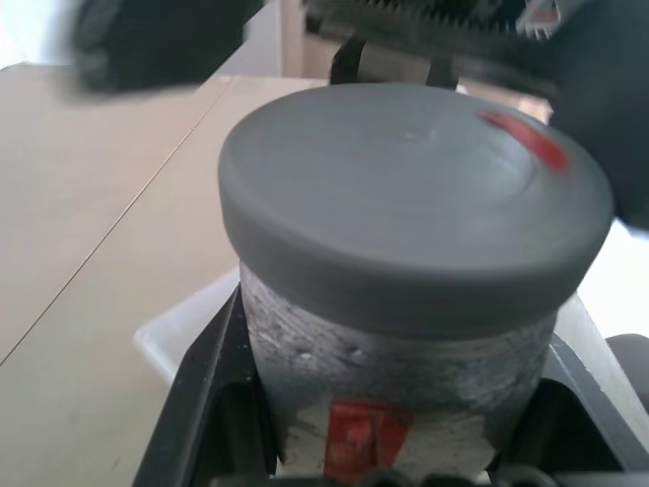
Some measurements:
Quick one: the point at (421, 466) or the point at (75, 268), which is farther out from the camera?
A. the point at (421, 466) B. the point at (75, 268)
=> B. the point at (75, 268)
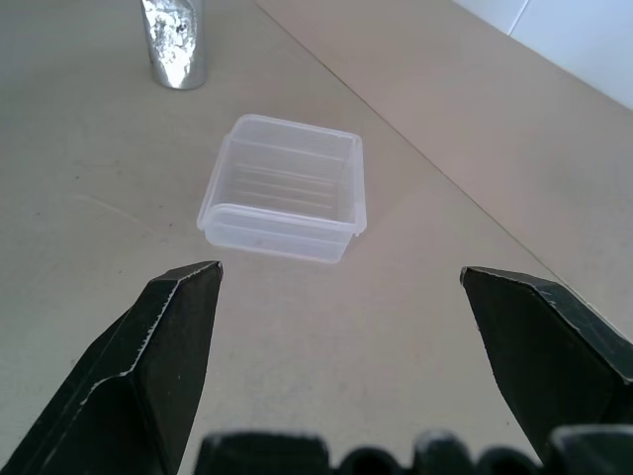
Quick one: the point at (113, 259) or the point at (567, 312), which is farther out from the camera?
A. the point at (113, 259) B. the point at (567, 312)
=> A. the point at (113, 259)
